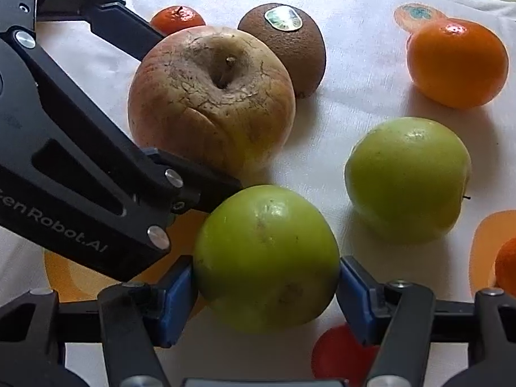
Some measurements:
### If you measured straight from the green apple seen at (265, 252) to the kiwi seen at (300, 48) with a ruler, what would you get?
It's about 131 mm.

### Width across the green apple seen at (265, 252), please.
Around 44 mm across.

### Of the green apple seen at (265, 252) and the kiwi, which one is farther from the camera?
The kiwi is further away.

